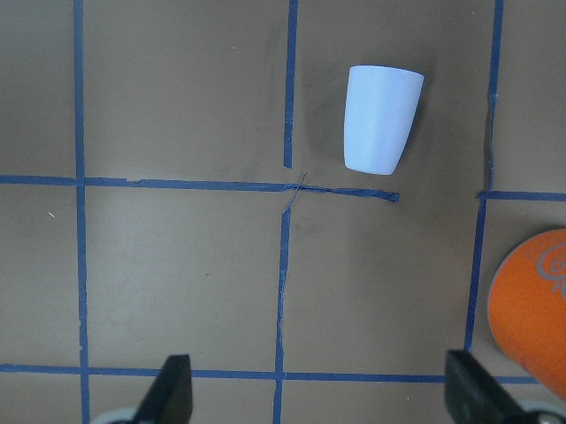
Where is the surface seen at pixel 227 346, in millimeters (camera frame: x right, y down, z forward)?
(-70, 166, 511)

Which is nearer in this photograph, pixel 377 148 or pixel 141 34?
pixel 377 148

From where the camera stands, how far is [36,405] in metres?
0.516

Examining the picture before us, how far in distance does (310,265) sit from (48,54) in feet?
1.279

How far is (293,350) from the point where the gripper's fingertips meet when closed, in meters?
0.370

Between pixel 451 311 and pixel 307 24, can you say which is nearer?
pixel 307 24

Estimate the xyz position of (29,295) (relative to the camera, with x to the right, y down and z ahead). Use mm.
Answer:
(-310, 100, 498)

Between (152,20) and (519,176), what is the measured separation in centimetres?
46.5

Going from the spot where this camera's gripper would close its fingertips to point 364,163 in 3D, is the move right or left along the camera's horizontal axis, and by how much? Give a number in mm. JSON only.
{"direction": "right", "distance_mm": 73}

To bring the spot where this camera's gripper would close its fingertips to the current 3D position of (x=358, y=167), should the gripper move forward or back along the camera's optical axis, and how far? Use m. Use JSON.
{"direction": "forward", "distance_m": 0.276}

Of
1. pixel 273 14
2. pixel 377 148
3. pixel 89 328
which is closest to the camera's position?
pixel 377 148

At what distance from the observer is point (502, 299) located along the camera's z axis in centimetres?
46.9

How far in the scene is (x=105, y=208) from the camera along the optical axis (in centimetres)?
48.7

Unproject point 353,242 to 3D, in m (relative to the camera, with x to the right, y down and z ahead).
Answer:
(0.084, 0.035, 0.497)

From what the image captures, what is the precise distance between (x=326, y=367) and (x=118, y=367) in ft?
0.853

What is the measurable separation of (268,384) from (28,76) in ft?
1.526

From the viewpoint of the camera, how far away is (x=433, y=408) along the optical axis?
524 millimetres

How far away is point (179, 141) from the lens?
0.480m

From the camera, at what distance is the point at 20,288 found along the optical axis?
1.632 feet

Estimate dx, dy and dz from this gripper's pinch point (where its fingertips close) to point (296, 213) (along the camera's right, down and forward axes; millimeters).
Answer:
(3, -58, 332)

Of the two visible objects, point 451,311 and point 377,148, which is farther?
point 451,311

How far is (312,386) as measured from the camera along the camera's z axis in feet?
1.700

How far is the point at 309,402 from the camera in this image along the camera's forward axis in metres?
0.521

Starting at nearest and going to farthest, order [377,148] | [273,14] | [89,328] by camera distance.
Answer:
[377,148]
[273,14]
[89,328]

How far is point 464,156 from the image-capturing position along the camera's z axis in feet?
1.599

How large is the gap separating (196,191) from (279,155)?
106 millimetres

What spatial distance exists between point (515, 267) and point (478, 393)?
1.339 ft
